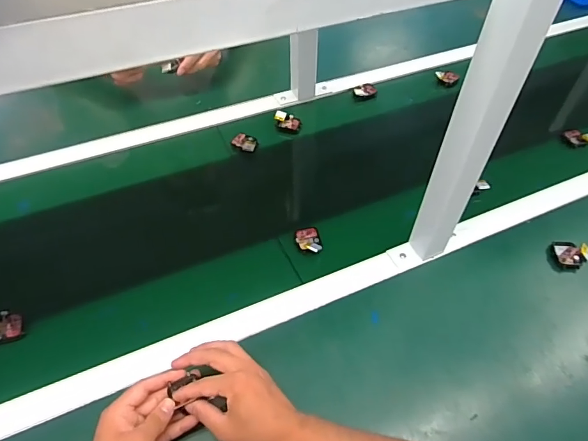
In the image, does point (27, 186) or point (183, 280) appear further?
point (27, 186)

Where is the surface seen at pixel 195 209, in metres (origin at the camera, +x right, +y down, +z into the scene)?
(-0.293, -0.030, 1.281)

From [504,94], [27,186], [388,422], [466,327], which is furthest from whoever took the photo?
[27,186]

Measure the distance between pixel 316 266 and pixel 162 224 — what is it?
0.767 metres

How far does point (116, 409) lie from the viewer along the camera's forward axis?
42.3cm

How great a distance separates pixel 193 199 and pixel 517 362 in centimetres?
98.0

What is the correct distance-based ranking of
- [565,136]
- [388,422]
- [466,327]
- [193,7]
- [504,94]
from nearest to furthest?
[193,7] < [504,94] < [388,422] < [466,327] < [565,136]

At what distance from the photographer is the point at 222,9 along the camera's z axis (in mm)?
289

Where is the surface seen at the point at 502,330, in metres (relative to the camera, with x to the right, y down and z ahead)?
(0.276, 0.145, 0.541)

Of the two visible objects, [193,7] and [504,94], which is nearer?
[193,7]

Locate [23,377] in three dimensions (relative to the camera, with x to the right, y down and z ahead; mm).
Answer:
(-331, 193, 521)

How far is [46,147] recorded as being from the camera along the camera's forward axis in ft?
2.887

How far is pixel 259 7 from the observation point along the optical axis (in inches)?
11.52

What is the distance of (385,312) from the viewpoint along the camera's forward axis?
563 millimetres

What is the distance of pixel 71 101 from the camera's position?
89.4 cm

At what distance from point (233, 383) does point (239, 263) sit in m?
0.223

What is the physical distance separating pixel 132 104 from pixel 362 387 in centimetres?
77.0

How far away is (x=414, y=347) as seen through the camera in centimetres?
53.5

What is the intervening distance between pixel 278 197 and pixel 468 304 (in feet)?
2.626

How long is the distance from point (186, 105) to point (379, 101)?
42.6 cm

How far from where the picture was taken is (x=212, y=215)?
4.263ft

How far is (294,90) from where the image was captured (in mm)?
855

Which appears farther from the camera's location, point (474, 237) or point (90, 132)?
point (90, 132)
